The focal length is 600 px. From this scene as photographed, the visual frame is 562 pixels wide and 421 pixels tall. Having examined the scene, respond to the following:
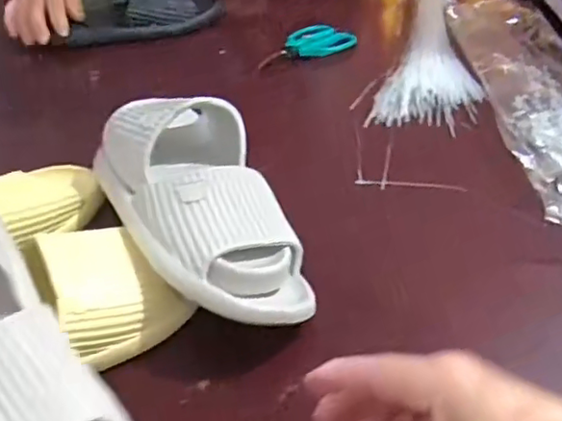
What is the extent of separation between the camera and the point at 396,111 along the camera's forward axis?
67.9 centimetres

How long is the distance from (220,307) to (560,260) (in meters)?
0.295

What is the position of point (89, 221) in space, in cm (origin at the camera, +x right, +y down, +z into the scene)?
(-17.7, 1.0, 55.4)

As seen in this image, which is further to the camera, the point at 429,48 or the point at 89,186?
the point at 429,48

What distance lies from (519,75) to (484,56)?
6.0 centimetres

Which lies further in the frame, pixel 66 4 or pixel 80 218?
pixel 66 4

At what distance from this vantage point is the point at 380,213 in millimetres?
582

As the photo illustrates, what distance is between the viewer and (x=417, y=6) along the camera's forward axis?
865 millimetres

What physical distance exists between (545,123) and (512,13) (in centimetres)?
25.4

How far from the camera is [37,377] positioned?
1.107 ft

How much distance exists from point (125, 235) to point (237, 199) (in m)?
0.096

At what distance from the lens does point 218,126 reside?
0.597m

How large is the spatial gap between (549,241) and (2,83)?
0.695 meters

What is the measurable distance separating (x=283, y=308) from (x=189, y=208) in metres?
0.103

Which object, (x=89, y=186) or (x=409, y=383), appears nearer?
(x=409, y=383)

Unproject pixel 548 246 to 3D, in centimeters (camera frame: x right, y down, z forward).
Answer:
(23.1, 3.1, 52.2)

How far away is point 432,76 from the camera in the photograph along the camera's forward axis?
728mm

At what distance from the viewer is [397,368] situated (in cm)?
28.7

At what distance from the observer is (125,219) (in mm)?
487

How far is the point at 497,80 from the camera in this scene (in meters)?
0.698

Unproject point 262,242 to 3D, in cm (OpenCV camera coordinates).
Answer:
(-1.4, 2.4, 45.3)

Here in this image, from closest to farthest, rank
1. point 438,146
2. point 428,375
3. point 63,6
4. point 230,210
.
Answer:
1. point 428,375
2. point 230,210
3. point 438,146
4. point 63,6

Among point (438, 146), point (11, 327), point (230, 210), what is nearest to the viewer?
point (11, 327)
